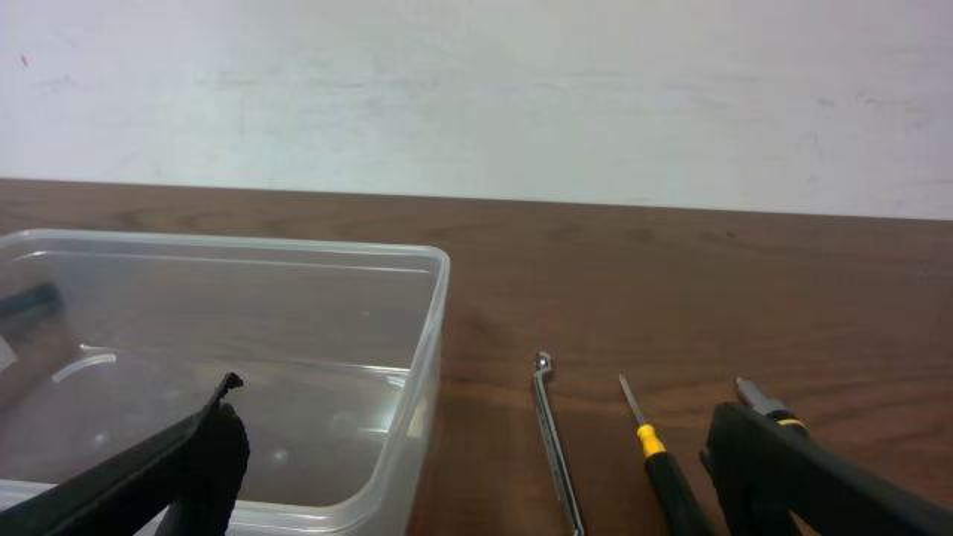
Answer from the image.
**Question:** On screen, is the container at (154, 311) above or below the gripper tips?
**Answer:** above

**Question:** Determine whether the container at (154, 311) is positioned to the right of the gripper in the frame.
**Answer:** no

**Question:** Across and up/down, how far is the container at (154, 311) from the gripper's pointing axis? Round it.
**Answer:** 0.24 metres left; 0.11 metres down

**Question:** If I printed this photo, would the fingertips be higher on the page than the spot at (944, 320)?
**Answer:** no

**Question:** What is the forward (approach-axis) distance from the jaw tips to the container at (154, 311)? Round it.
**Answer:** 0.24 metres

